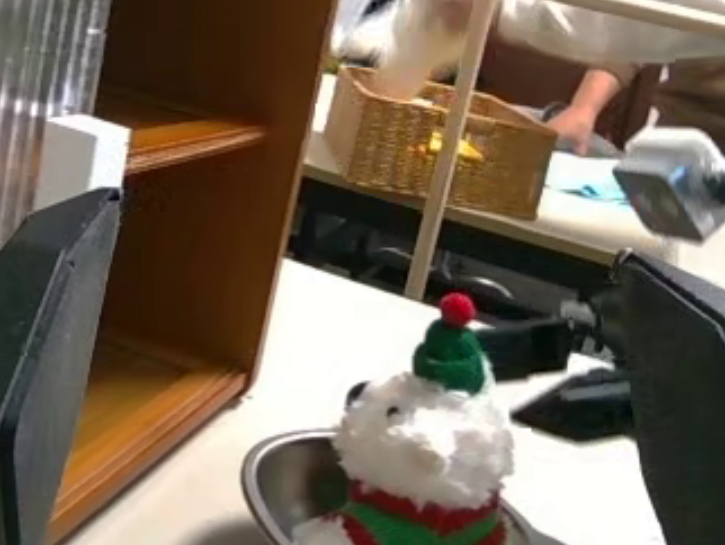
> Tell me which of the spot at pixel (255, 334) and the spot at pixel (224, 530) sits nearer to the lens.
the spot at pixel (224, 530)
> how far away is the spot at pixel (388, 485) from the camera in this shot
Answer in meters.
approx. 0.370 metres
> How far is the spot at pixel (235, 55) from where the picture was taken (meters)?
approx. 0.457 metres
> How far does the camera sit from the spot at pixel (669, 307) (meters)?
approx. 0.101 metres
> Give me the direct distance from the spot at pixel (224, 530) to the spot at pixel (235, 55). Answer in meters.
approx. 0.236 metres
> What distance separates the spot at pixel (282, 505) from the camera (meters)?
approx. 0.413 metres
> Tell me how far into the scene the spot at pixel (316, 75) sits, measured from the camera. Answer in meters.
approx. 0.454 metres
